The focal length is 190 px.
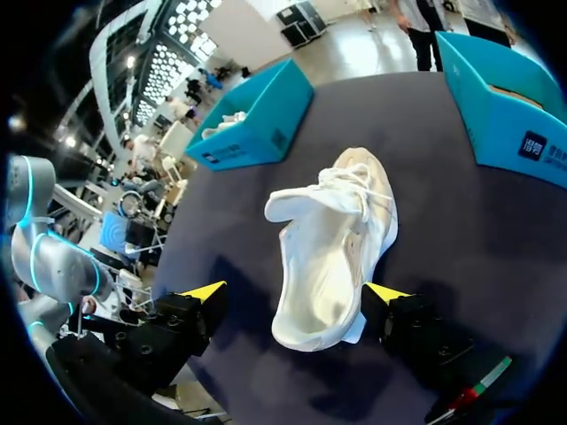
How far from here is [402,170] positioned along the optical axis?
0.26m

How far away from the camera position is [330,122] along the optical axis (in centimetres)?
39.6

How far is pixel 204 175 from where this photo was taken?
684mm

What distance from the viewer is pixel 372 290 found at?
9.5cm

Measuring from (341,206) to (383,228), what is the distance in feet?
0.34

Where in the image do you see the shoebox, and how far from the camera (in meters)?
(258, 124), 0.352 meters

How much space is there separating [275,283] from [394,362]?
234 millimetres

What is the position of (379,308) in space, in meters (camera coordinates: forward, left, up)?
(0.083, -0.044, -0.048)

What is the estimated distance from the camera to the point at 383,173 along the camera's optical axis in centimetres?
23.3

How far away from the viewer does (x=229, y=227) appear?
45.0cm

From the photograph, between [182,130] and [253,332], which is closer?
[253,332]

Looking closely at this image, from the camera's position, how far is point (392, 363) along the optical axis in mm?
164

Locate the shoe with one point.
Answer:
(332, 230)

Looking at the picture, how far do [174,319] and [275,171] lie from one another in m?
0.40

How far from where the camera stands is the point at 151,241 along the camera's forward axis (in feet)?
6.62

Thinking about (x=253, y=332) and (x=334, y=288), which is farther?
(x=253, y=332)

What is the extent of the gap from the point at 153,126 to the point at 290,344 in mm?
7318

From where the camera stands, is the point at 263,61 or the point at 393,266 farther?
the point at 263,61

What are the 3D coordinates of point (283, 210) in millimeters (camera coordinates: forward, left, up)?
(153, 11, 6)
